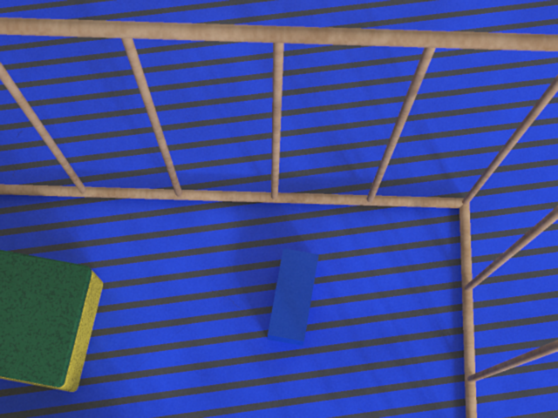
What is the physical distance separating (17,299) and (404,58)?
0.24 meters

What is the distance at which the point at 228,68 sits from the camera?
0.48 m

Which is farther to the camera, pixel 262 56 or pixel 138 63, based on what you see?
pixel 262 56

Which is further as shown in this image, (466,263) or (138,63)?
(466,263)

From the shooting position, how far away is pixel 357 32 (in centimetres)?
27.8

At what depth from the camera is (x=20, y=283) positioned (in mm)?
409

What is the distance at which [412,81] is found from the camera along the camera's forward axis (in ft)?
1.02

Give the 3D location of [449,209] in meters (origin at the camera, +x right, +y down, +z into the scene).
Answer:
(0.090, 0.000, 0.459)

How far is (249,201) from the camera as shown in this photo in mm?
455

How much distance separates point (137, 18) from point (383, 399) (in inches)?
9.74

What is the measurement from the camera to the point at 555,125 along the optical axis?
47.3 cm

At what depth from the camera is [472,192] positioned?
0.43 metres

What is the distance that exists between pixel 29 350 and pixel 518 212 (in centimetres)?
25.7

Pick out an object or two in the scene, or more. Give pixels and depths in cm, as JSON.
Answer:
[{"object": "block", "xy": [293, 297], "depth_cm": 42.7}]

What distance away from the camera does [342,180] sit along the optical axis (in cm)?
46.3

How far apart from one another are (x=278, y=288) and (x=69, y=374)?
0.11 meters

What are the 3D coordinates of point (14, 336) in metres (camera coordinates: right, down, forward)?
(-0.123, 0.059, 0.402)

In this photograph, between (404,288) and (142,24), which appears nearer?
(142,24)
